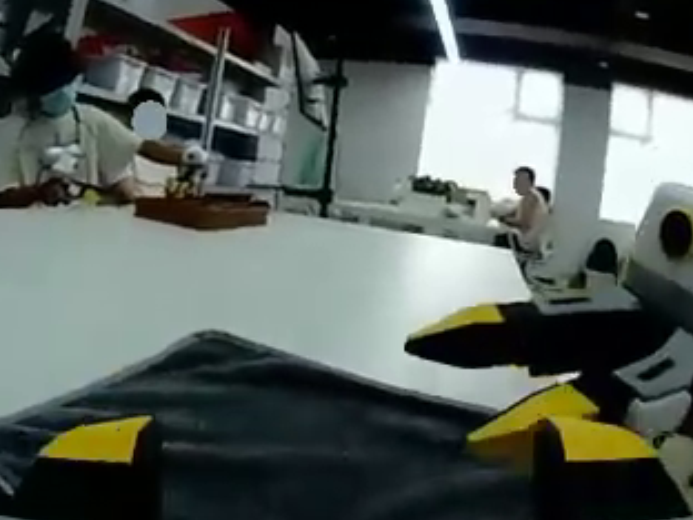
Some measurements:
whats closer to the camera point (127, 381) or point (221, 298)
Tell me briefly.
That's point (127, 381).

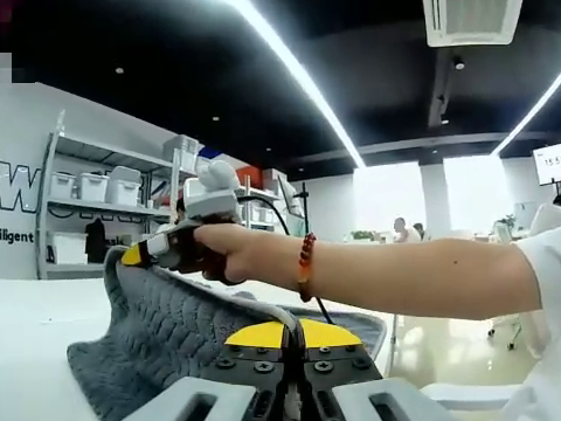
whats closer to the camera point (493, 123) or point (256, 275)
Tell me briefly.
That's point (256, 275).

